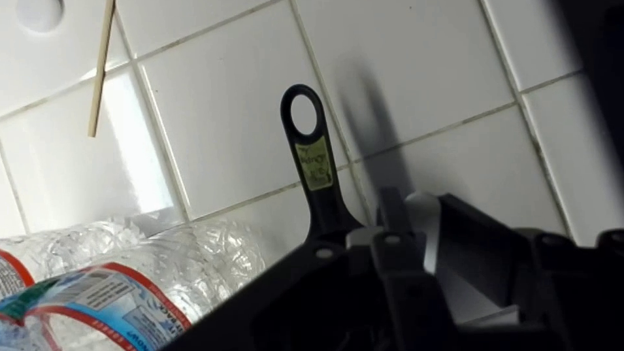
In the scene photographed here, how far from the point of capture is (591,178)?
262 millimetres

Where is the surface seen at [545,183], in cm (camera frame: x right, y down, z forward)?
(13.3, 0.5, 26.7)

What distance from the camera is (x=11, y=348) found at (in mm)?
155

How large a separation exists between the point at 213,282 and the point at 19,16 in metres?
0.226

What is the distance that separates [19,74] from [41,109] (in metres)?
0.030

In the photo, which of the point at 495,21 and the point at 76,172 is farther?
the point at 76,172

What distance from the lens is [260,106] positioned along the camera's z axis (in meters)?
0.302

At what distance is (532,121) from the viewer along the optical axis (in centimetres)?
26.8

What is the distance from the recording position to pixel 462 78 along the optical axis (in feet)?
0.904

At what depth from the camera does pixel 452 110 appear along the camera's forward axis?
0.277 meters

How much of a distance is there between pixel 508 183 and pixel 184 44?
0.219 metres

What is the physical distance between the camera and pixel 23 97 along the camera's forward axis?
33.7cm

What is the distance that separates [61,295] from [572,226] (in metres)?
0.254

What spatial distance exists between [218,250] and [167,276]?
3.35 inches

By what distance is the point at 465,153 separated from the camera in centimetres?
27.6

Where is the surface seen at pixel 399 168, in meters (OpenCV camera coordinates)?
(0.053, -0.004, 0.285)

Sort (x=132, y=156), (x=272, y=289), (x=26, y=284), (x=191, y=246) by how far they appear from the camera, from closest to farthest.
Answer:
(x=272, y=289) → (x=26, y=284) → (x=191, y=246) → (x=132, y=156)

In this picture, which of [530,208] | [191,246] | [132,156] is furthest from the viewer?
[132,156]

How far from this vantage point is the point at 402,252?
11.3cm

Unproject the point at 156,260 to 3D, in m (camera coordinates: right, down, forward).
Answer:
(-0.072, 0.039, 0.227)

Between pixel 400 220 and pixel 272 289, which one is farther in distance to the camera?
pixel 400 220

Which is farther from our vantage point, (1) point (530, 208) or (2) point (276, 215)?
(2) point (276, 215)

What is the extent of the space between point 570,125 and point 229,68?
0.678 ft
